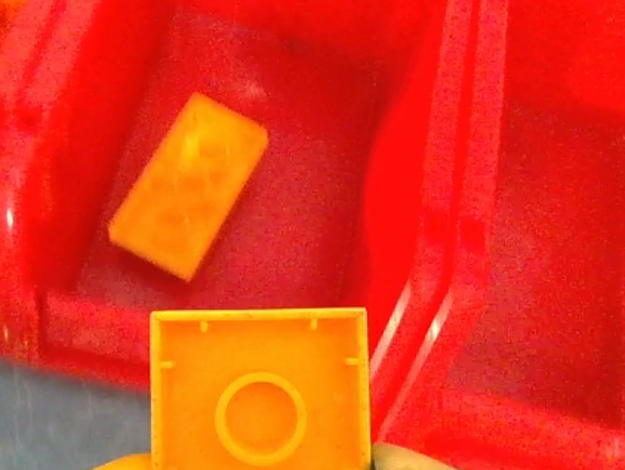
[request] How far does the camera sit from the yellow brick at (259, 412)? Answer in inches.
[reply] It's about 3.2 in away.
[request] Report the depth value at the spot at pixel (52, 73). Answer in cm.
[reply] Maybe 15.3 cm.
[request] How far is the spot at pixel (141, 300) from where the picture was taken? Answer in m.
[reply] Around 0.211 m.
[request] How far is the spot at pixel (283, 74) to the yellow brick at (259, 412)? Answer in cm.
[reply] About 20.4 cm.
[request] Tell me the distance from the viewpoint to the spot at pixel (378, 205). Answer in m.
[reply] The spot at pixel (378, 205) sits about 0.206 m away.
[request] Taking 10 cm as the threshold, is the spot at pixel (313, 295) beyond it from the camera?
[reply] Yep
